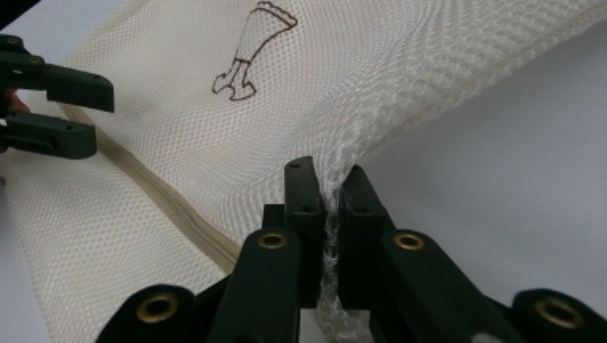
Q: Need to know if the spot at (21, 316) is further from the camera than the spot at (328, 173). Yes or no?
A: Yes
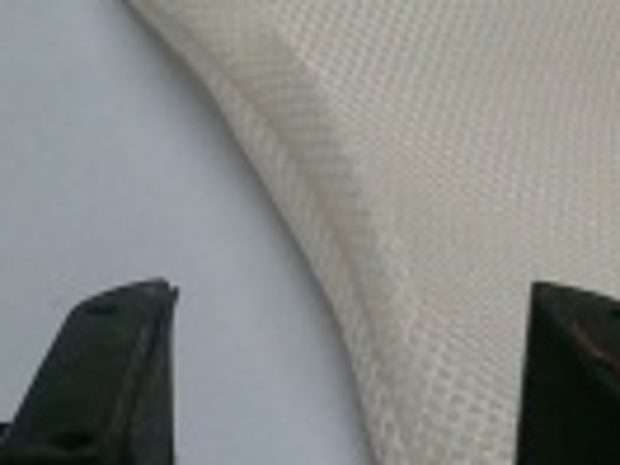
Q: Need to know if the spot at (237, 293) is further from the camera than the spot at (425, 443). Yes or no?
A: Yes
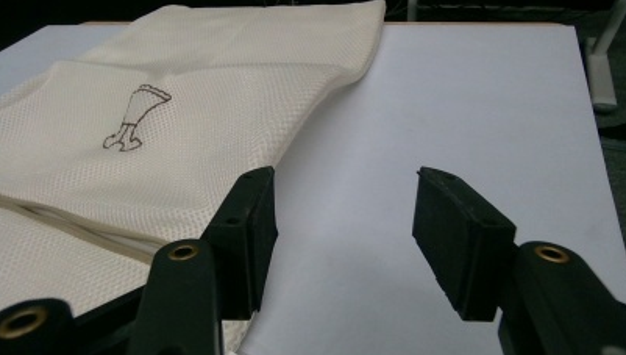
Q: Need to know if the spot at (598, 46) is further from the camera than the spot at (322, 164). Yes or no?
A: Yes
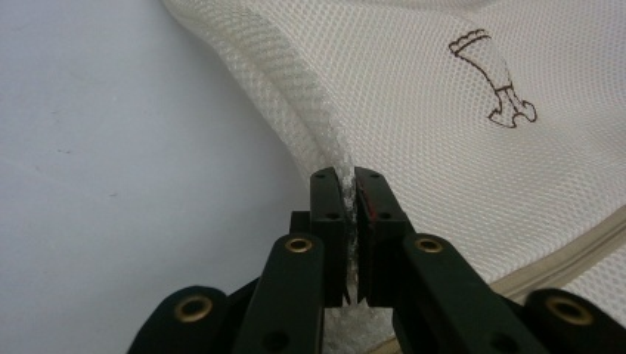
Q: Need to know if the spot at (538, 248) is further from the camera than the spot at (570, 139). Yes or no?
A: No
